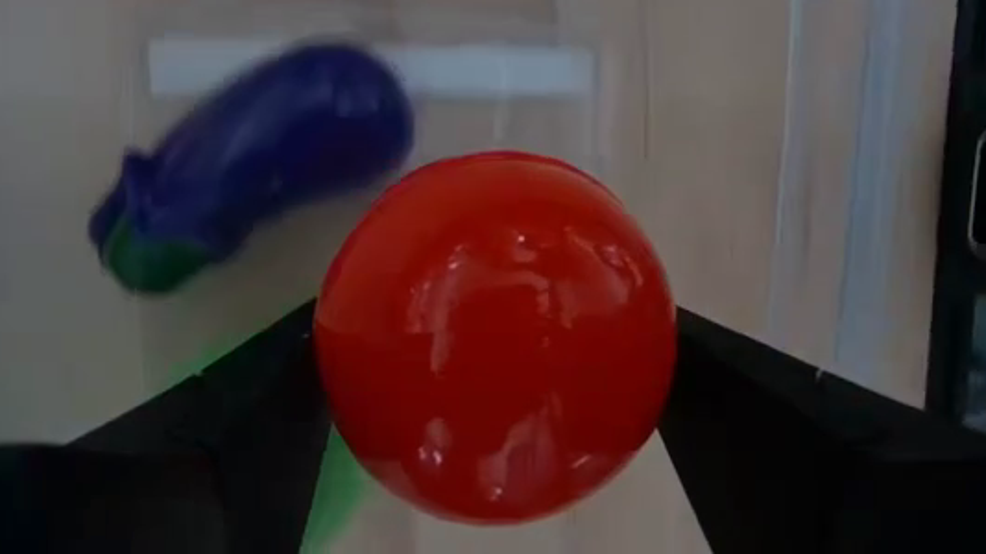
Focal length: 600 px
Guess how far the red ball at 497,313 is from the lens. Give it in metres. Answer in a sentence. Along the camera's viewing axis, the red ball at 497,313 is 0.075 metres out.
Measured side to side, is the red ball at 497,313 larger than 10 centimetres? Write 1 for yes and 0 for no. 0
